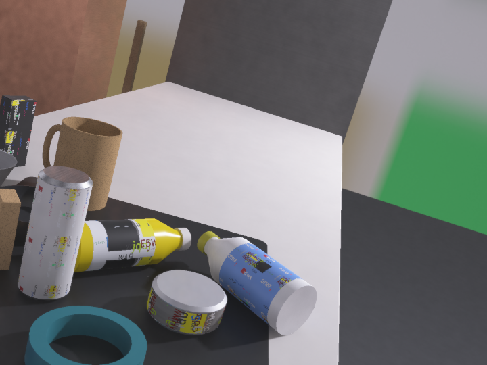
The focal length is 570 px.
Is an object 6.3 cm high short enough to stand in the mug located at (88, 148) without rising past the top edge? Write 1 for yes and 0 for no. 1
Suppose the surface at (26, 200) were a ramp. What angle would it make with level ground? 70 deg.
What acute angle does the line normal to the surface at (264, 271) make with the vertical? 35 deg.
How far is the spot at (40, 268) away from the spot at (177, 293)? 14.2 cm.
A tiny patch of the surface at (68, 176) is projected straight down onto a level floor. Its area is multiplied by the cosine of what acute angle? 0 deg.
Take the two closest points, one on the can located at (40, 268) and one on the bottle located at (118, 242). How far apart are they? 1.4 cm.
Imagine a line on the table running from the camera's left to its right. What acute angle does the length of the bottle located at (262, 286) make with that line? 47 deg.
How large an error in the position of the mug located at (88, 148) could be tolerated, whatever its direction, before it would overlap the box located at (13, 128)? 6.3 cm.
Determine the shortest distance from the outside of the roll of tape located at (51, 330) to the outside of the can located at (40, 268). 4.2 cm.
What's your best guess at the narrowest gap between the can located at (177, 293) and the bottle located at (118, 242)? 4.7 cm.
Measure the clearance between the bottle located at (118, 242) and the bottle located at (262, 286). 0.9 cm.
